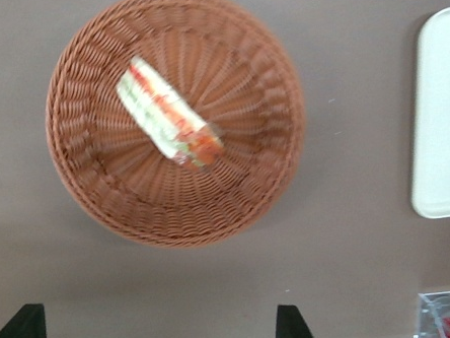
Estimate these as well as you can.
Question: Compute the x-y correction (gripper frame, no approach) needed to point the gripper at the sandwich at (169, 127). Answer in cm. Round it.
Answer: Shift 1cm left and 7cm up.

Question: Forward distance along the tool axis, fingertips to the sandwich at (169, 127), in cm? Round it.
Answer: Something like 24cm.

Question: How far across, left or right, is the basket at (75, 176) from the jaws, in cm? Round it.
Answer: Just about 13cm left.

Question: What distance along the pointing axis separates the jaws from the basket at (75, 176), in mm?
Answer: Around 314mm to go.

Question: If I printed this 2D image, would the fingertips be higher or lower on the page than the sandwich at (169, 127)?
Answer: In the 2D image, the fingertips appear lower than the sandwich at (169, 127).

